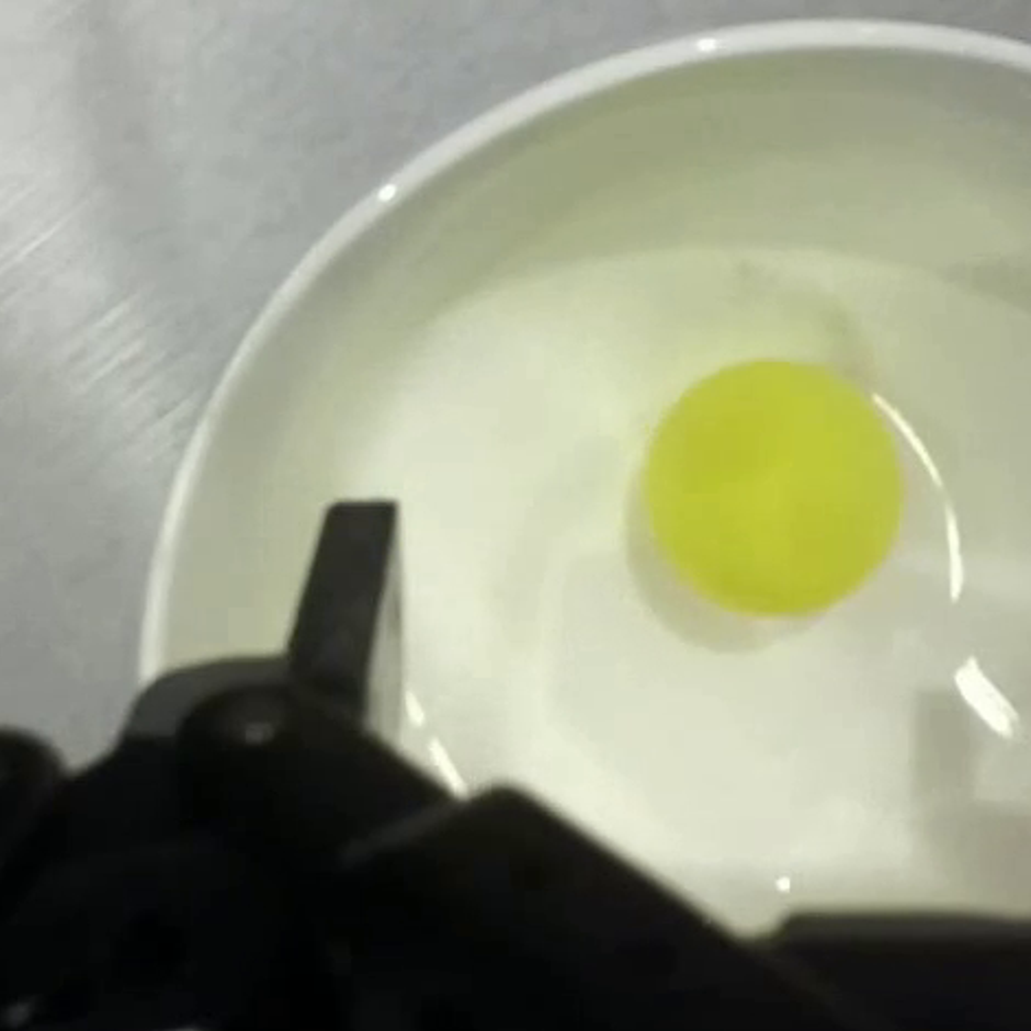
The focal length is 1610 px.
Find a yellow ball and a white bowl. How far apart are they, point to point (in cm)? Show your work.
Yellow ball: at (777, 490), depth ~ 24.6 cm
White bowl: at (904, 205), depth ~ 23.6 cm
Offset in the image plane ~ 4.6 cm
Depth offset = 24.6 - 23.6 = 1.0 cm
Straight-line distance = sqrt(offset in the image plane**2 + depth offset**2) = sqrt(4.6**2 + 1.0**2) = 4.7 cm
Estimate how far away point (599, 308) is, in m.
0.260
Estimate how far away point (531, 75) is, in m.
0.270
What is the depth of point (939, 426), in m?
0.267
